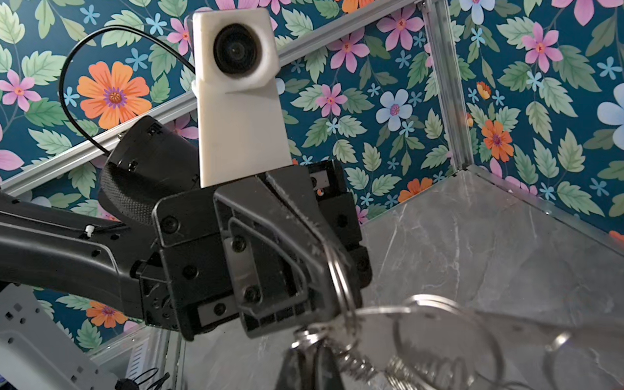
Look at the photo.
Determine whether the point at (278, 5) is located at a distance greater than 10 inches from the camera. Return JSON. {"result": true}
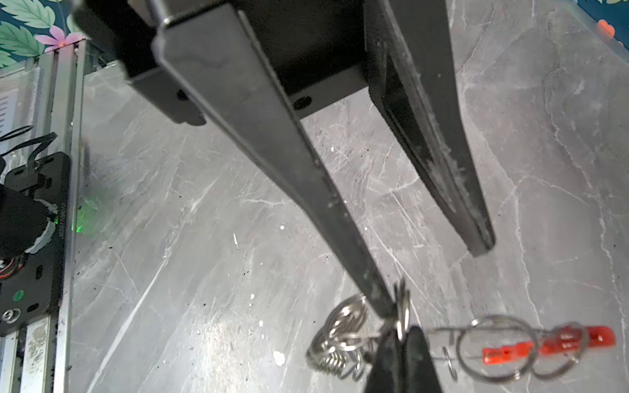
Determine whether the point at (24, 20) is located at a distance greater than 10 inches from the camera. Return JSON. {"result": true}
